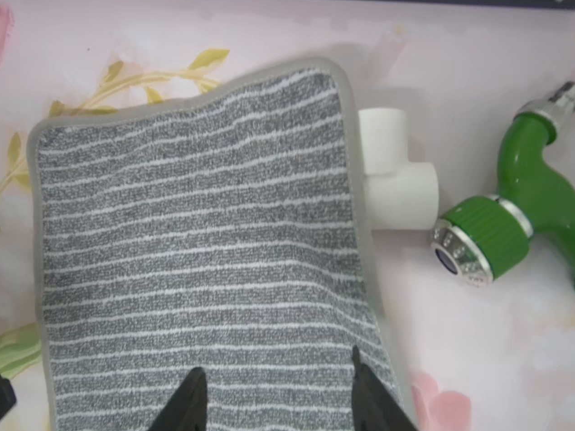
Operator: Is the spot at [374, 235] nearer the camera than the white pipe tee seen at [392, 170], or is it the reverse?
Robot: I'd say the white pipe tee seen at [392, 170].
Operator: So how far away from us is the spot at [61, 217] in this picture (cm)?
Robot: Roughly 22.5 cm.
Operator: Determine the distance from the spot at [61, 217] to the white pipe tee seen at [392, 170]. (Unit: cm)
Robot: That's roughly 23.7 cm.
Operator: distance the spot at [119, 161] and the spot at [353, 184]
(Unit: cm)
Robot: Best guess: 17.0 cm.
Operator: What's the distance between the spot at [358, 67] and the spot at [261, 182] (cm)?
Robot: They're about 9.2 cm apart.
Operator: How far into the scene is the spot at [119, 161], counting from the camera (cm)?
Robot: Around 21.9 cm.
